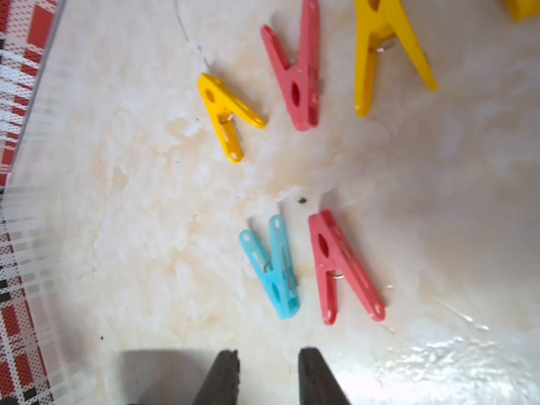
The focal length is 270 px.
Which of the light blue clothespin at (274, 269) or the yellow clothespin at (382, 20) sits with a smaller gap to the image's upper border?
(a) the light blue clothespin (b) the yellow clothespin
(b) the yellow clothespin
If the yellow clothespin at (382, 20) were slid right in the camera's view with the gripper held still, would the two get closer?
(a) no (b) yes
(a) no
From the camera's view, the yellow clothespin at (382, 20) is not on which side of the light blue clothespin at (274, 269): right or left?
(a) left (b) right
(a) left
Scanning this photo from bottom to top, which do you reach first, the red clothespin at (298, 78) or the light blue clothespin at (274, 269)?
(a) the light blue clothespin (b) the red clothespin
(a) the light blue clothespin
